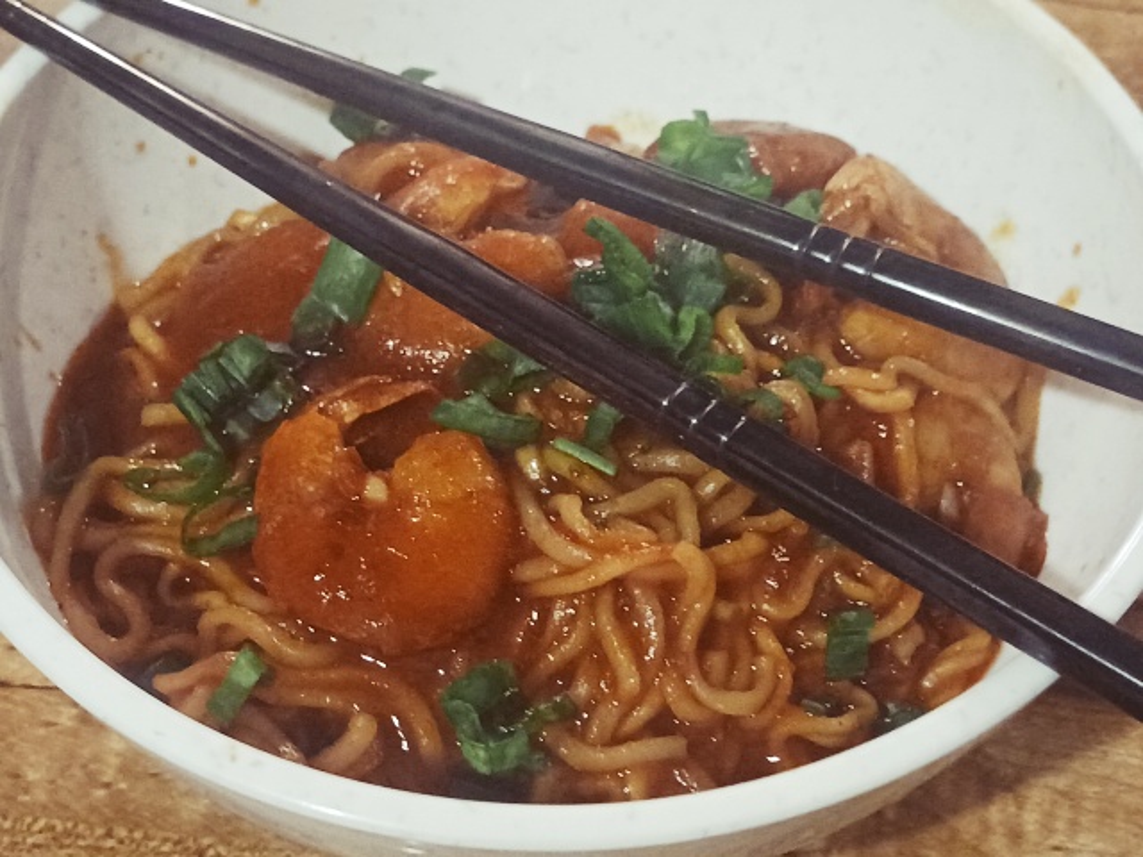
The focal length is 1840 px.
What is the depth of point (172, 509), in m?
0.266
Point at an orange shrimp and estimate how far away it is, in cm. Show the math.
Location: (383, 524)
Edge pixels: (272, 438), (490, 606)
Size in the image = √((490 − 272)² + (606 − 438)²) = 275 px
Real size ≈ 3.7 cm
Distance from the camera = focal length × real size / size in the image = 1840 × 3.7 / 275 = 24.8 cm
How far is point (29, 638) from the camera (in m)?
0.223
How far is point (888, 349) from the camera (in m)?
0.274
